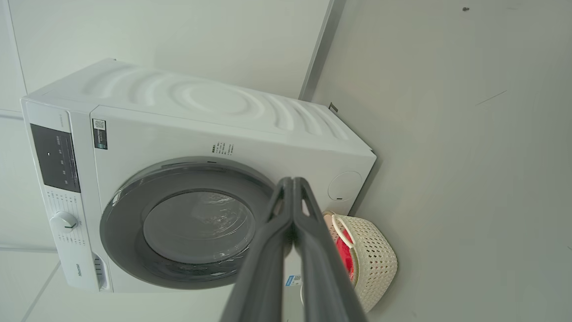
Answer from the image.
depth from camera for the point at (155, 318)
1.140 metres.

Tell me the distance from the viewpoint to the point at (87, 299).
1.089 metres.

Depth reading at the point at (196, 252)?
0.662 metres.

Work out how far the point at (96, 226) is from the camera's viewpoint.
0.553 metres.

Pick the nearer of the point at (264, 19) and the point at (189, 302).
The point at (264, 19).

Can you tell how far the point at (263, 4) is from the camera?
0.938 metres.

